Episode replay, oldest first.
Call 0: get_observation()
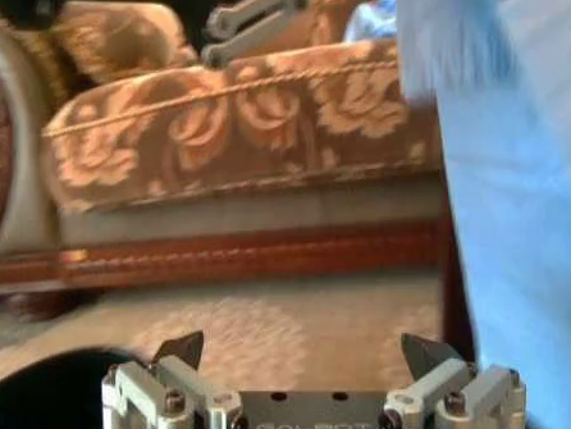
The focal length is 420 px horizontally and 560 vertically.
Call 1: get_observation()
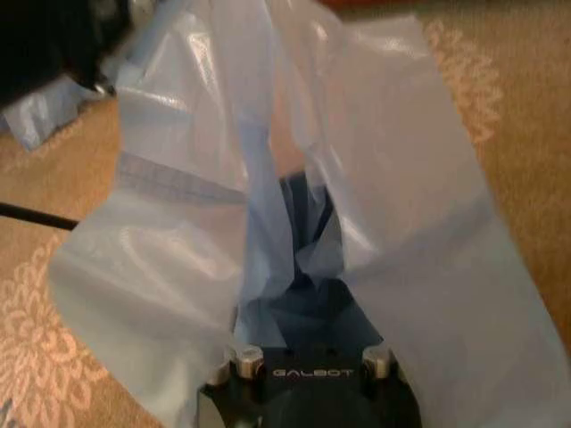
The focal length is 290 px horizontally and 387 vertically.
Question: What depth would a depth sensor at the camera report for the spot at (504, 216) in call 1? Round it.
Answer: Approx. 19 in

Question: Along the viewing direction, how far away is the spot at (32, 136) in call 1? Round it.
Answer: Approx. 37 in

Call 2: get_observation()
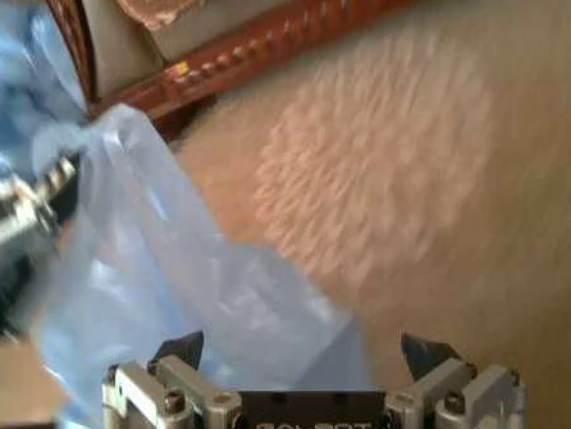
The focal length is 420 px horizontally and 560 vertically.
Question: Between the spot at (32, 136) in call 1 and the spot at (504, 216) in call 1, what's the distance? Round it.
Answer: Approx. 51 in

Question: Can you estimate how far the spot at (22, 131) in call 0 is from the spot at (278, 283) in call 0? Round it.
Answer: Approx. 28 in

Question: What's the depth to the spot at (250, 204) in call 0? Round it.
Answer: Approx. 40 in

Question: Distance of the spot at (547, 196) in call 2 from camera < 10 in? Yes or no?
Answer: No

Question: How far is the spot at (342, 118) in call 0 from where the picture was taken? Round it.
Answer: Approx. 35 in

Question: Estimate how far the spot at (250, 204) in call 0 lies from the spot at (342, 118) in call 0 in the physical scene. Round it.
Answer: Approx. 11 in

